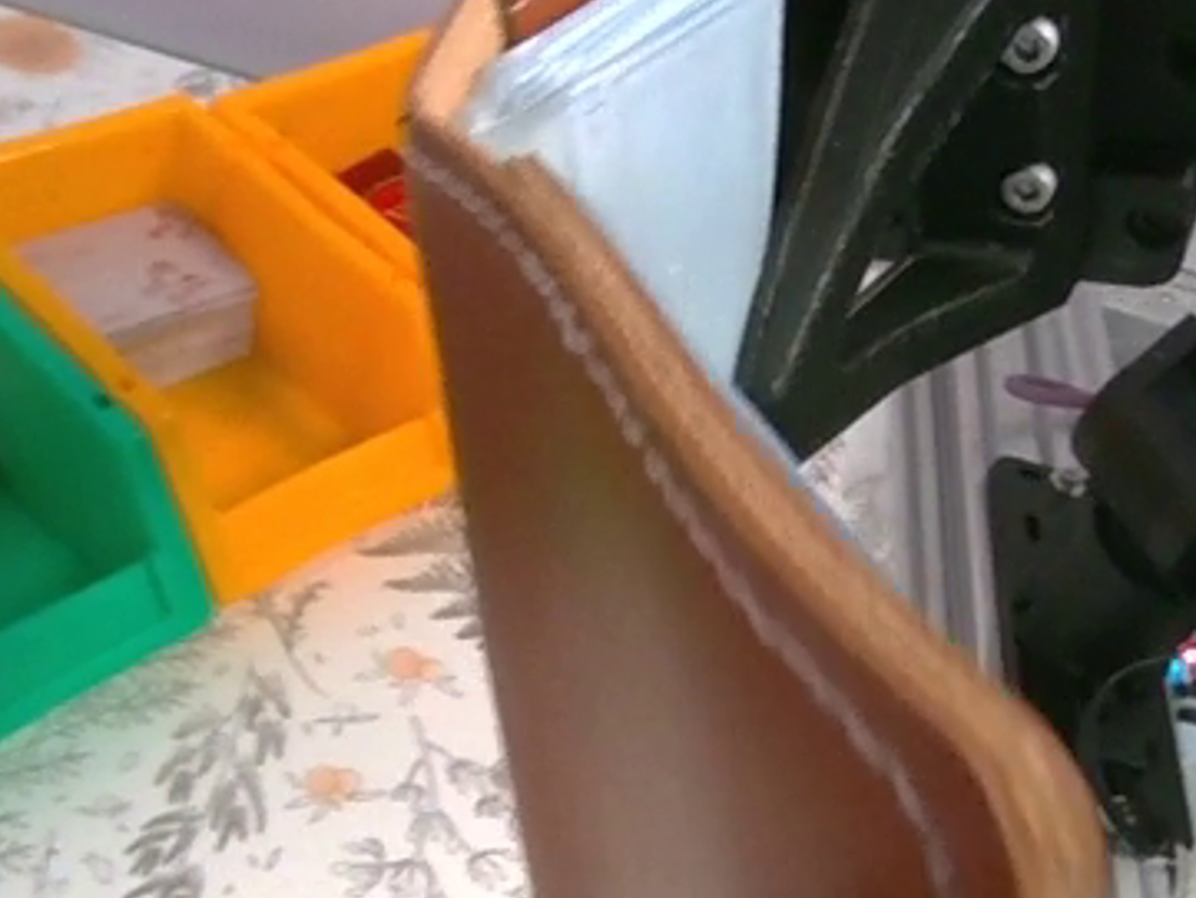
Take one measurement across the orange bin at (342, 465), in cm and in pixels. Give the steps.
True size ≈ 18.3 cm
Edges: (81, 123), (383, 517)
Size in pixels = √((383 − 81)² + (517 − 123)²) = 496 px
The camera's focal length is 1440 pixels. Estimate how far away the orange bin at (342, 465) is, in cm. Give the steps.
Distance = focal length × true size ÷ size in pixels = 1440 × 18.3 ÷ 496 = 53.1 cm
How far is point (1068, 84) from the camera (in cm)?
18.5
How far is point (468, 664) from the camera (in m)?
0.519
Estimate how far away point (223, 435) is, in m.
0.547
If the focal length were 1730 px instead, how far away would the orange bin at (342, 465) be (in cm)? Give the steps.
Distance = focal length × true size ÷ size in pixels = 1730 × 18.3 ÷ 496 = 63.8 cm
